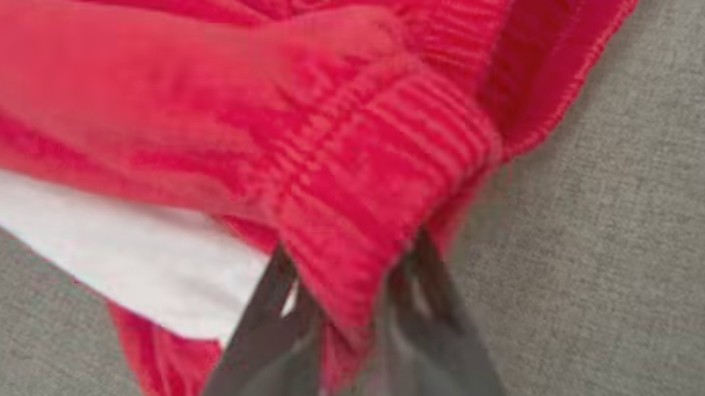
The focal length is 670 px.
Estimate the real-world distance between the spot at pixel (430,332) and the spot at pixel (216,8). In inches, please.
3.7
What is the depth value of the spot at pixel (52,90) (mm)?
114
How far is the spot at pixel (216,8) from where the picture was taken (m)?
0.141
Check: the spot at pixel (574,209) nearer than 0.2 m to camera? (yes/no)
yes
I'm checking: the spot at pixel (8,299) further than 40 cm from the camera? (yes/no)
no
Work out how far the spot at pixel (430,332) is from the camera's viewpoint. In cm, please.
7.5
